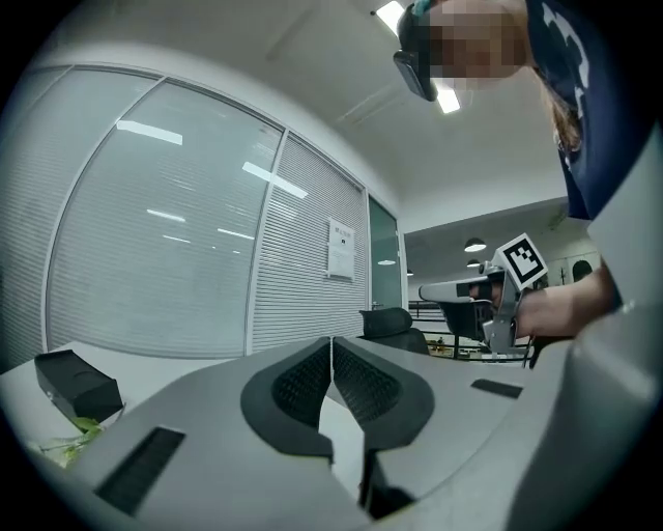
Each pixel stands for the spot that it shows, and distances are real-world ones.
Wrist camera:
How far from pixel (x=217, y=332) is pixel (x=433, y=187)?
10.5 feet.
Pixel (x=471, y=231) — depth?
9.2 feet.
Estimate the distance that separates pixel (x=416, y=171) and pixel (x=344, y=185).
6.3 feet.
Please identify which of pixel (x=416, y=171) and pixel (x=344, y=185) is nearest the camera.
Pixel (x=344, y=185).
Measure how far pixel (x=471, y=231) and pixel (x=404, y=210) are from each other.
6.5 feet.
